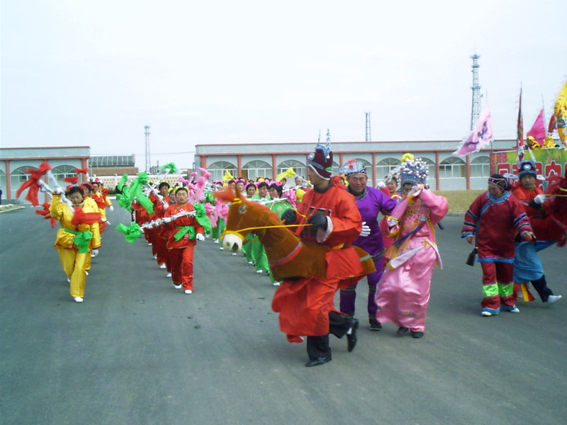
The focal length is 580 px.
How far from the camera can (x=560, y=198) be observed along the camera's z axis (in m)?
7.37

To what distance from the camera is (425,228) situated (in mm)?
6496

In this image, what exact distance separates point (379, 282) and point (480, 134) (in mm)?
5975

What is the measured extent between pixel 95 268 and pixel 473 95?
150 feet

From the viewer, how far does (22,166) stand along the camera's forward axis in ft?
179

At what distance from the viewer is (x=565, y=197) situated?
7277 millimetres

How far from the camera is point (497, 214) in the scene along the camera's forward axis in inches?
286

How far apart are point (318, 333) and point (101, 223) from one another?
7.69m

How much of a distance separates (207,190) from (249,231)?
7658 millimetres

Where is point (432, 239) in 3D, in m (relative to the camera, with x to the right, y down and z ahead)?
(1.67, 0.31, 6.52)

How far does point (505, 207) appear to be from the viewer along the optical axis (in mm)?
7230

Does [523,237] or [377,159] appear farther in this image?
[377,159]

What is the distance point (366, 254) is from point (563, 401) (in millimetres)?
2248

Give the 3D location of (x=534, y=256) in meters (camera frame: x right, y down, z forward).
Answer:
(3.25, 0.57, 7.55)

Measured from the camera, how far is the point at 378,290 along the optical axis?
657 cm

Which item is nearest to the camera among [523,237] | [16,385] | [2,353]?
[16,385]

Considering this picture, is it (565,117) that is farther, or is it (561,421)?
(565,117)

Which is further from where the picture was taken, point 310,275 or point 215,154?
point 215,154

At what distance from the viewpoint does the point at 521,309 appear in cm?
741

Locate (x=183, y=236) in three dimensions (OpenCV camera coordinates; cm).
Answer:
(-160, 38, 935)

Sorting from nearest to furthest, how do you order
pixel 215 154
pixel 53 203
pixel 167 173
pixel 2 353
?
pixel 2 353 < pixel 53 203 < pixel 167 173 < pixel 215 154

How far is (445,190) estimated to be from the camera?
55125 millimetres

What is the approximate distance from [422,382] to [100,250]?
13.0 metres
